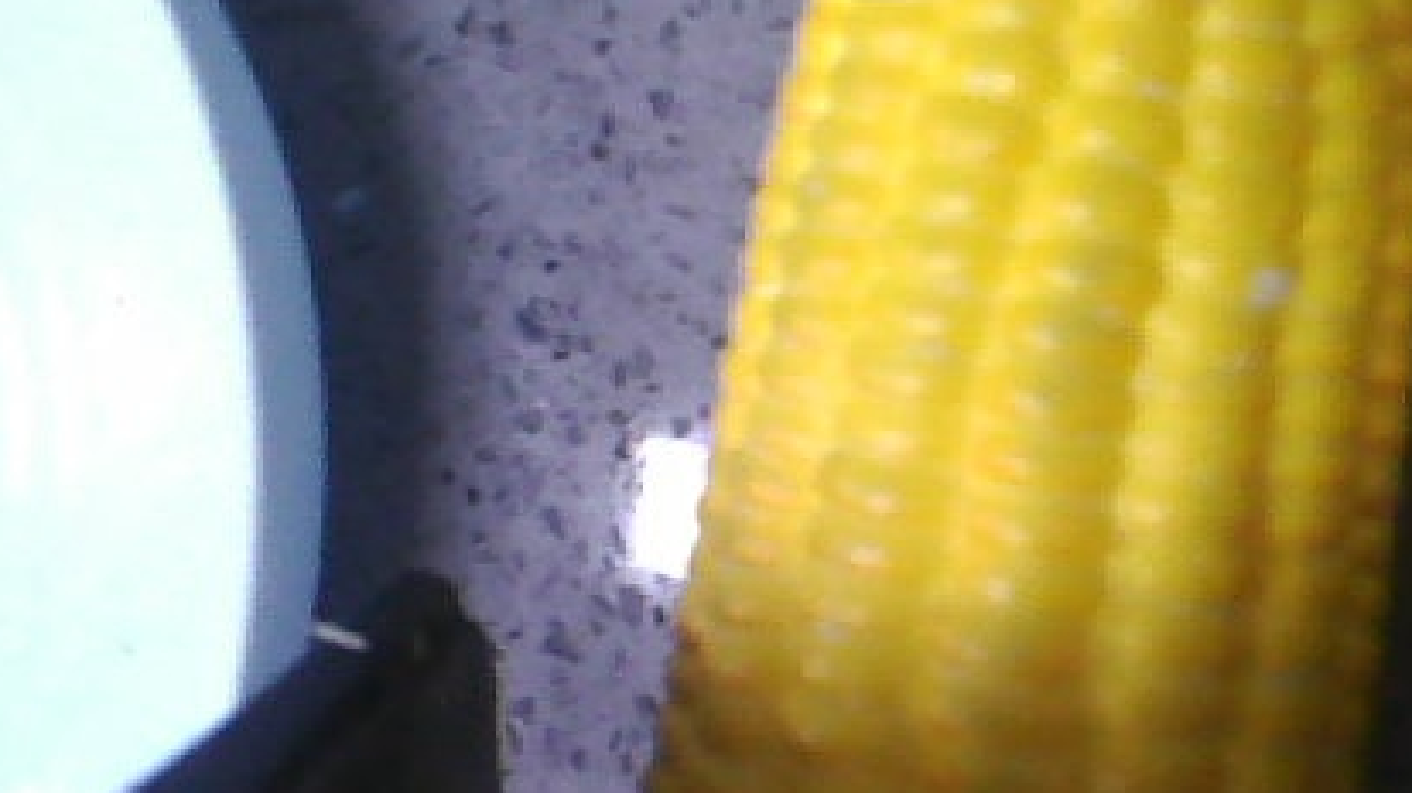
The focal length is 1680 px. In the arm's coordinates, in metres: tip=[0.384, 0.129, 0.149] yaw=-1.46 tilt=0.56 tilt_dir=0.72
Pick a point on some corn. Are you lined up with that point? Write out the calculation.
Corn: pixel (1003, 787)
Going straight down, the gripper lands at: (992, 689)
Error right in the image ≈ 0.007 m
Error up in the image ≈ -0.002 m
Image right, in the arm's axes = (cos(yaw), sin(yaw)) = (cos(-1.46), sin(-1.46)) = (0.111, -0.994)
Image up, in the arm's axes = (-sin(yaw), cos(yaw)) = (0.994, 0.111)
Move = error right × image right + error up × image up = 0.007 × (0.111, -0.994) + (-0.002) × (0.994, 0.111) = (-0.001, -0.007) m
New position = tip + move = (0.384, 0.129) + (-0.001, -0.007) = (0.383, 0.122) m
Length of the move = √((-0.001)² + (-0.007)²) = 0.007 m
Lined up (within 0.02 m)? 0.007 < 0.02, so yes
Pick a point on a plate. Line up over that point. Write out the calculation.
Plate: pixel (90, 309)
Going straight down, the gripper lands at: (992, 689)
Error right in the image ≈ -0.105 m
Error up in the image ≈ 0.031 m
Image right, in the arm's axes = (cos(yaw), sin(yaw)) = (cos(-1.46), sin(-1.46)) = (0.111, -0.994)
Image up, in the arm's axes = (-sin(yaw), cos(yaw)) = (0.994, 0.111)
Move = error right × image right + error up × image up = -0.105 × (0.111, -0.994) + 0.031 × (0.994, 0.111) = (0.019, 0.108) m
New position = tip + move = (0.384, 0.129) + (0.019, 0.108) = (0.403, 0.237) m
Length of the move = √(0.019² + 0.108²) = 0.110 m
Already lined up (within 0.02 m)? 0.110 ≥ 0.02, so no
